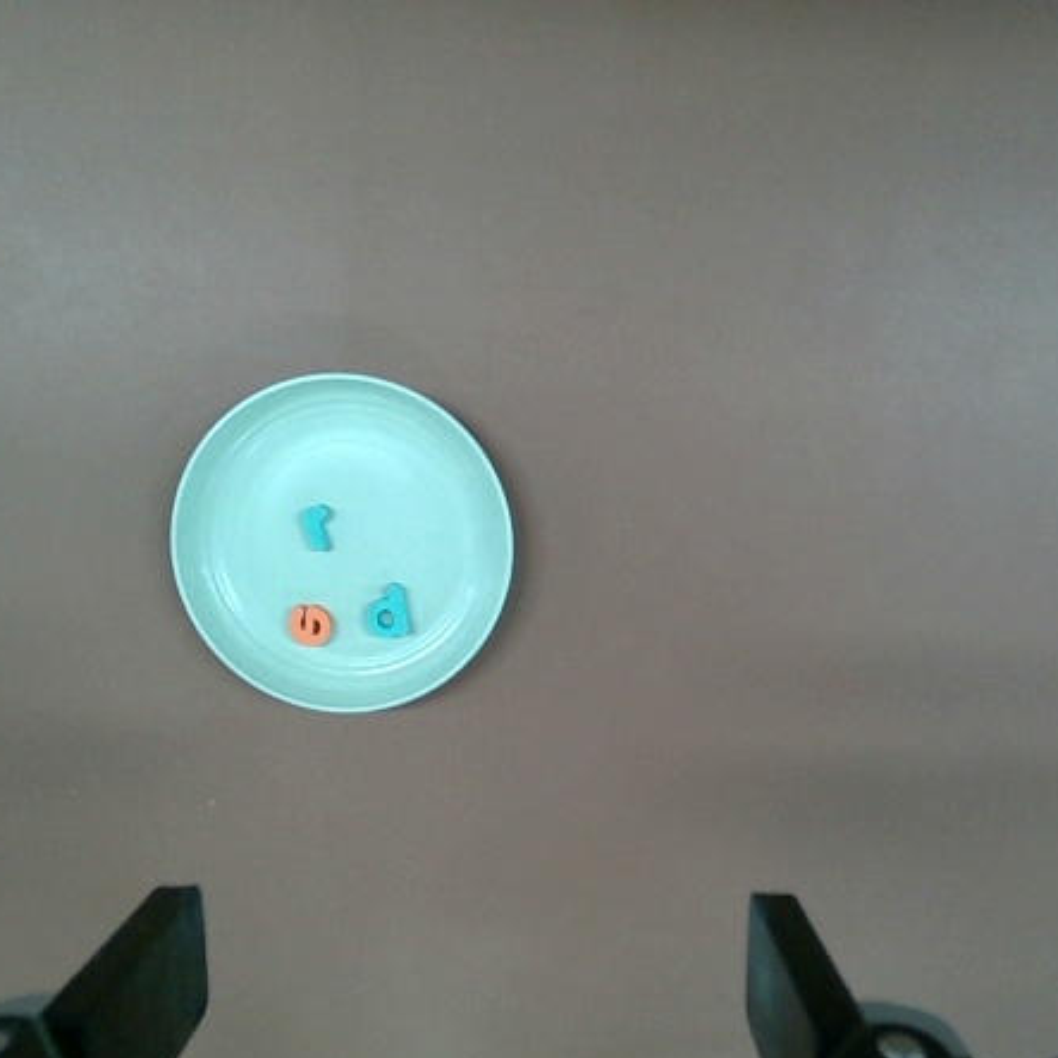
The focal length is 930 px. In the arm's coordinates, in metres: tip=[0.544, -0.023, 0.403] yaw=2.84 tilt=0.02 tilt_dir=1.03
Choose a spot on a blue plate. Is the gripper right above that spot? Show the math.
Blue plate: at (409, 574)
Spot straight below the gripper: (524, 585)
Error right in the image ≈ -0.068 m
Error up in the image ≈ 0.008 m
Image right, in the arm's axes = (cos(yaw), sin(yaw)) = (cos(2.84), sin(2.84)) = (-0.955, 0.297)
Image up, in the arm's axes = (-sin(yaw), cos(yaw)) = (-0.297, -0.955)
Move = error right · image right + error up · image up = -0.068 · (-0.955, 0.297) + 0.008 · (-0.297, -0.955) = (0.063, -0.028) m
Goal = tip + move = (0.544, -0.023) + (0.063, -0.028) = (0.607, -0.051) m
Length of the move = √(0.063² + (-0.028)²) = 0.069 m
Lined up (within 0.02 m)? 0.069 ≥ 0.02, so no
